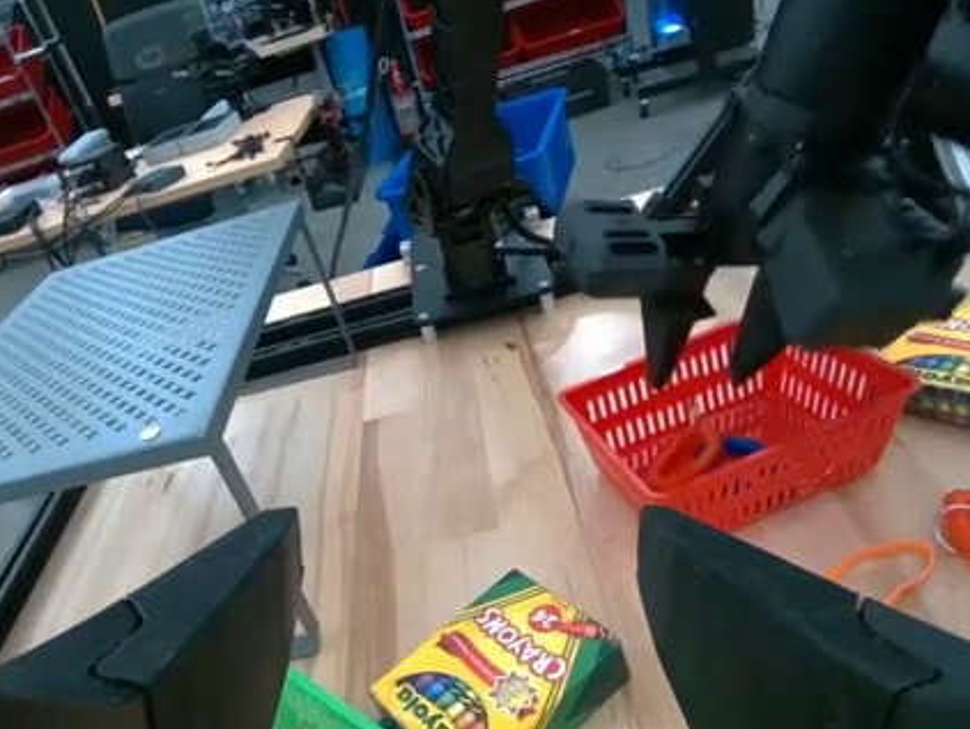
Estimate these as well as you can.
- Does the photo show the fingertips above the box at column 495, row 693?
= yes
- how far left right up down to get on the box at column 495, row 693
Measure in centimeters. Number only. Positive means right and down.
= [+2.9, +17.2]
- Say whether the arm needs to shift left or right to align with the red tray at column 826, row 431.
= right
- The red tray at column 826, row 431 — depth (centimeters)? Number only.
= 36.3
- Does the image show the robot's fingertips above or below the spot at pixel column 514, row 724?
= above
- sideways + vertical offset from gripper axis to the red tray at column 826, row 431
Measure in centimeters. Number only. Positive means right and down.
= [+19.5, +7.5]
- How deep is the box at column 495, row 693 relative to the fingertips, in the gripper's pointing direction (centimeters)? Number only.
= 17.2
